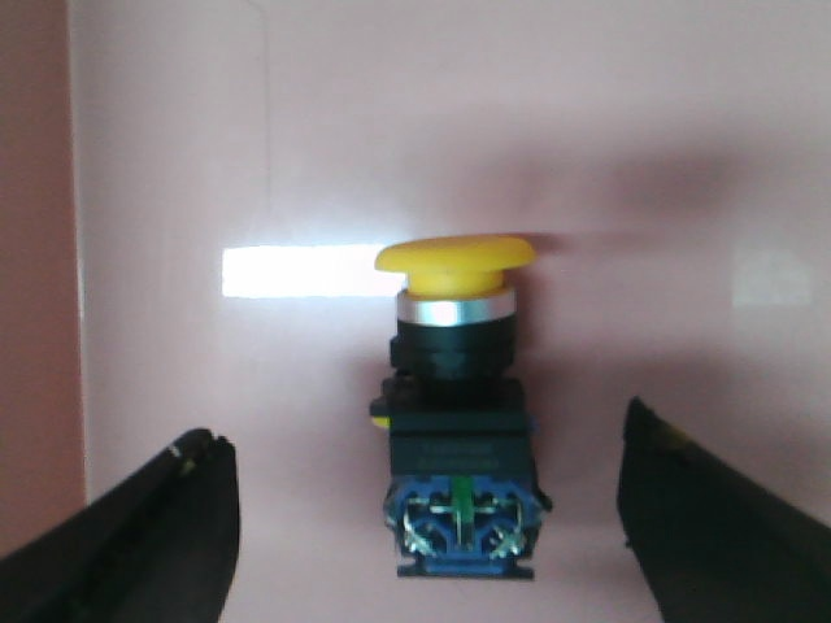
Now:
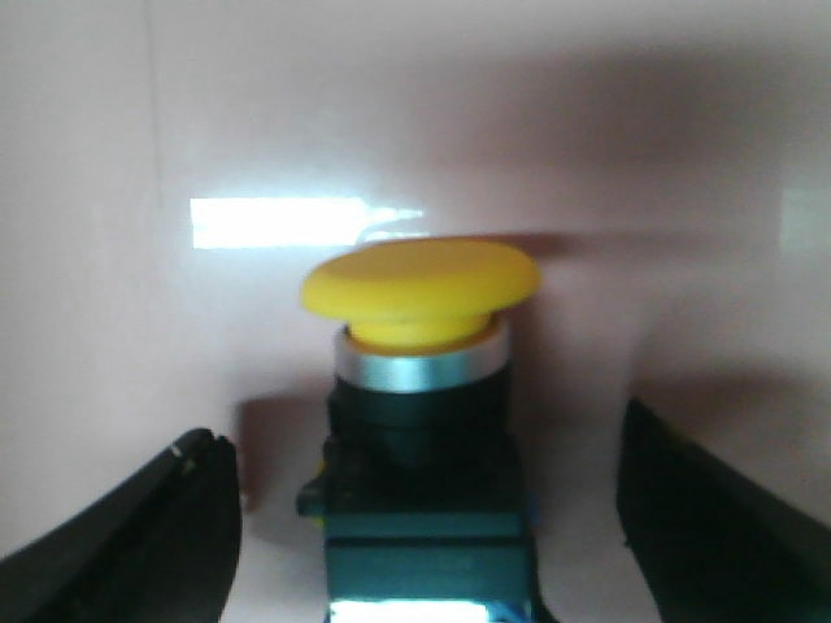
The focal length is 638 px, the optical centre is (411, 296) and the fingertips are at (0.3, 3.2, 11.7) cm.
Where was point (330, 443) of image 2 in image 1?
[389, 378]
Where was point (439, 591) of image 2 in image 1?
[468, 469]
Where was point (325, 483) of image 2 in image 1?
[387, 399]
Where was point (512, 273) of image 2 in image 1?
[517, 248]
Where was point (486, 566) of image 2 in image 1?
[500, 451]
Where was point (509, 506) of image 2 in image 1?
[516, 409]
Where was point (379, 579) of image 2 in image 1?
[426, 460]
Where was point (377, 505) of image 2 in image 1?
[425, 408]
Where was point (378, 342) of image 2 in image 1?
[427, 293]
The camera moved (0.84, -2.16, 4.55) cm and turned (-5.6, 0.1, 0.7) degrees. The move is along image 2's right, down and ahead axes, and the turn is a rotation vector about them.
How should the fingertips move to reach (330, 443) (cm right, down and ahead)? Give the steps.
Match in image 1: (389, 378)
Lens distortion: small
Without the rotation = (389, 378) rotated by (5.6, -0.1, -0.7) degrees = (389, 315)
Parallax in y = 315 - 443 = -128 px
Pixels from centre = 315 - 296 = 19 px
Depth = (focal length * move down - pixels from centre * move ahead) / parallax = (638 * (-2.16) - 19 * 4.55) / (-128) = (-1378.08 - 86.45) / (-128) = -1464.53 / (-128) = 11.4 cm
Right of the camera = (x - centre x) * depth / focal length = (330 - 411) * 11.4 / 638 = -1.4 cm
Down from the camera = (y - centre y) * depth / focal length = (443 - 296) * 11.4 / 638 = 2.6 cm
From the fingertips = (right, down, depth) - fingertips = (-1.4, 2.6, 11.4) - (0.3, 3.2, 11.7) = (-1.7, -0.6, -0.3) cm
Is that point where the fingertips would close? yes
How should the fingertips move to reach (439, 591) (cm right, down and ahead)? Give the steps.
Match in image 1: (468, 469)
Lens distortion: small
Without the rotation = (468, 469) rotated by (5.6, -0.1, -0.7) degrees = (467, 403)
Parallax in y = 403 - 591 = -188 px
Pixels from centre = 403 - 296 = 107 px
Depth = (focal length * move down - pixels from centre * move ahead) / parallax = (638 * (-2.16) - 107 * 4.55) / (-188) = (-1378.08 - 486.85) / (-188) = -1864.93 / (-188) = 9.9 cm
Right of the camera = (x - centre x) * depth / focal length = (439 - 411) * 9.9 / 638 = 0.4 cm
Down from the camera = (y - centre y) * depth / focal length = (591 - 296) * 9.9 / 638 = 4.6 cm
From the fingertips = (right, down, depth) - fingertips = (0.4, 4.6, 9.9) - (0.3, 3.2, 11.7) = (0.1, 1.4, -1.8) cm
Is that point where the fingertips would close? yes
